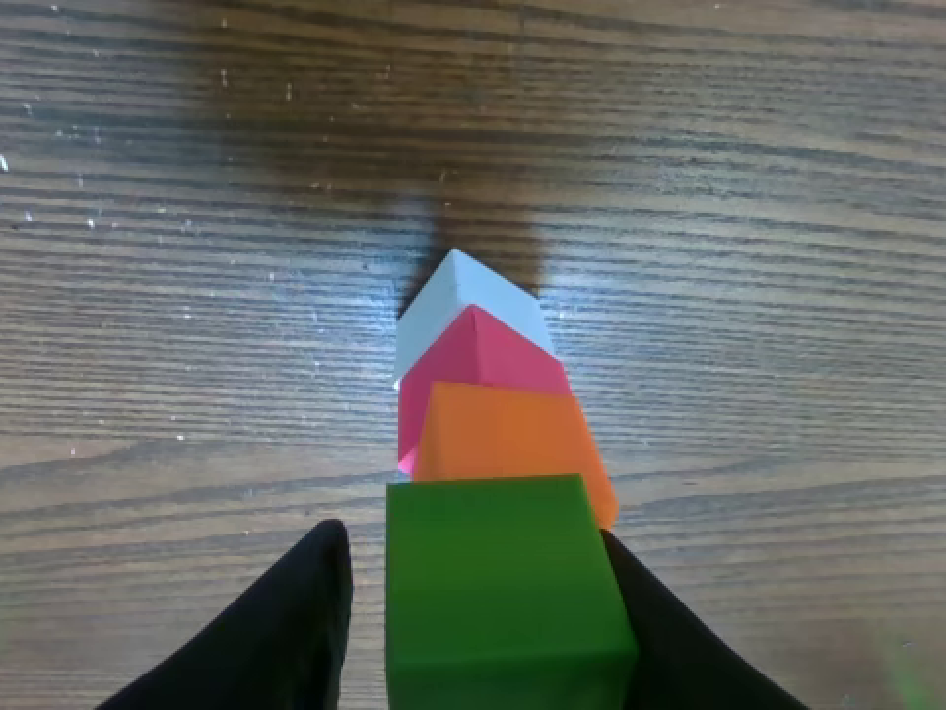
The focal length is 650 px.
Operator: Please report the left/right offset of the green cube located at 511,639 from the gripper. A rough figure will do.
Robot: Estimate: 6 mm right.
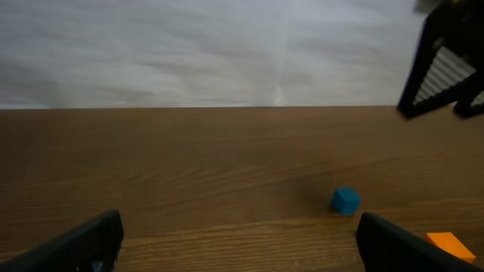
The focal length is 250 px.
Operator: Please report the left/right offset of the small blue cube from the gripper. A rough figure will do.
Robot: Estimate: 145 mm right.
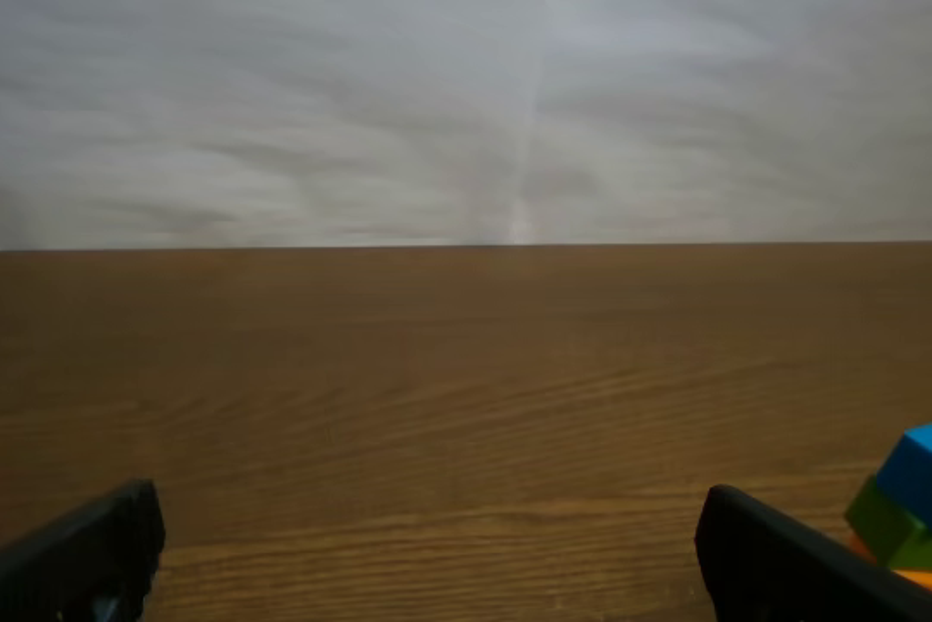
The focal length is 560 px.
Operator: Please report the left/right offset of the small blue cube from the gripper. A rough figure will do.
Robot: Estimate: 205 mm right.
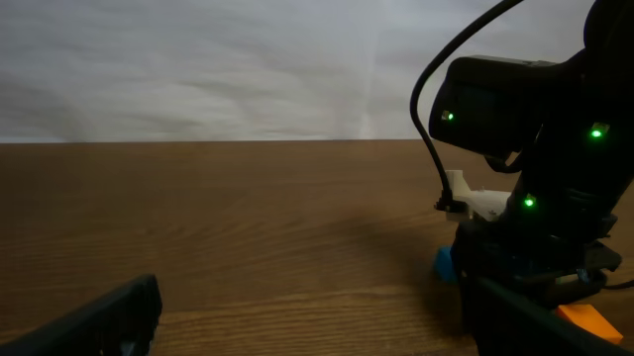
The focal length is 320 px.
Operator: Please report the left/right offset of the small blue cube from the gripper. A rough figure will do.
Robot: Estimate: 140 mm right.
